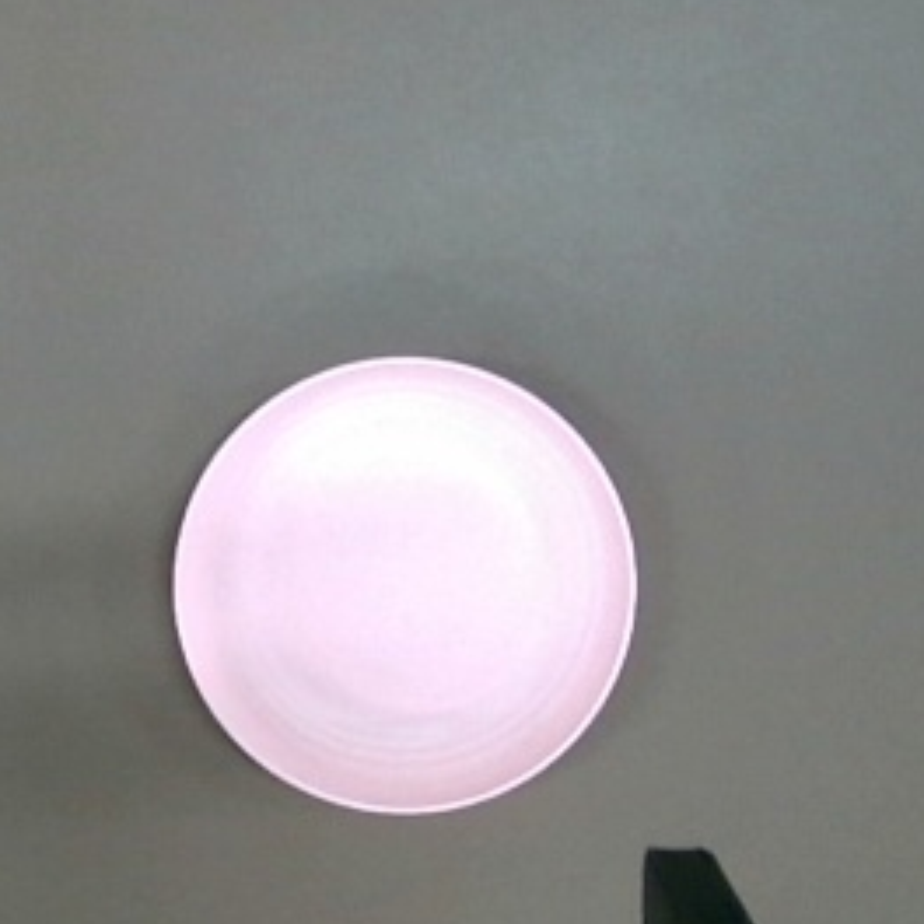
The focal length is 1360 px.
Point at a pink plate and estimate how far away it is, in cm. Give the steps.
Pixel: (407, 554)
Edge pixels: (176, 586), (635, 586)
Size in the image = 635 - 176 = 459 px
Real size: about 19.5 cm
Distance from the camera = focal length * real size / size in the image = 1360 * 19.5 / 459 = 57.8 cm
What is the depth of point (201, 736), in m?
0.60
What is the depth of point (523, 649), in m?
0.59
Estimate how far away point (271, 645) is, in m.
0.59
